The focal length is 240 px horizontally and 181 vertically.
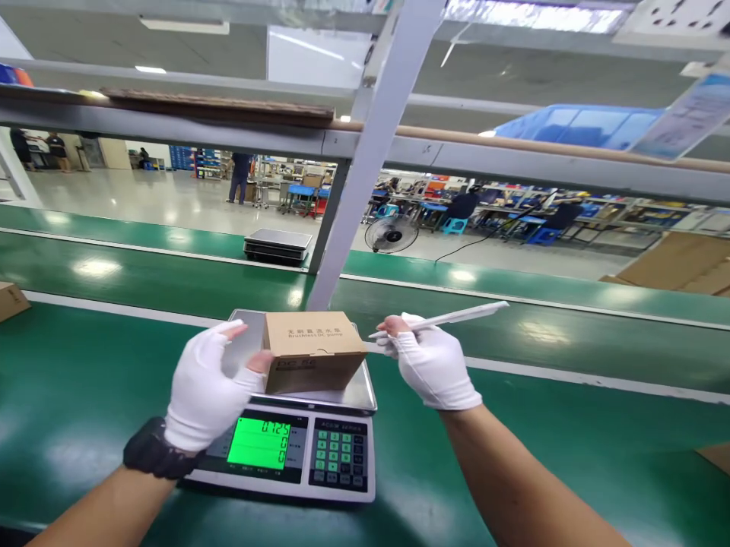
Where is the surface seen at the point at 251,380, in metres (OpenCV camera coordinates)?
(-0.109, 0.139, 0.210)

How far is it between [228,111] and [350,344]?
1.510ft

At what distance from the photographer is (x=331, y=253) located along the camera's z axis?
42.3 centimetres

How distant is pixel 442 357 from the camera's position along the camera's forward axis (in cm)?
27.4

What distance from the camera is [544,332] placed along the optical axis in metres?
1.01

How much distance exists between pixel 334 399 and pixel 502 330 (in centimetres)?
74.4

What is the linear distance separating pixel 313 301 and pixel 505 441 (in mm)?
340

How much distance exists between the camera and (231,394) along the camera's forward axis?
0.643 feet

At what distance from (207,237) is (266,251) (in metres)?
6.51

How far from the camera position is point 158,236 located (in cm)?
441.2

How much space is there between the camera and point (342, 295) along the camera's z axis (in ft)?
2.94

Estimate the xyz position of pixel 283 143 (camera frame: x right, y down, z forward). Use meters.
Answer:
(-0.121, -0.262, 0.340)

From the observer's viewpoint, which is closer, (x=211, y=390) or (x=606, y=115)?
(x=211, y=390)

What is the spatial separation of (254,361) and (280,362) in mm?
58

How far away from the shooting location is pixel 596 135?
0.46 metres

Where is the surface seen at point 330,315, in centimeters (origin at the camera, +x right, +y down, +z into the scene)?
(-5.4, 8.5, 36.6)

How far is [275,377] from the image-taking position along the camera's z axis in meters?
0.29

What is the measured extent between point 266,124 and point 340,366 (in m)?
0.46

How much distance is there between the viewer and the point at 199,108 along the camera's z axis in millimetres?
284
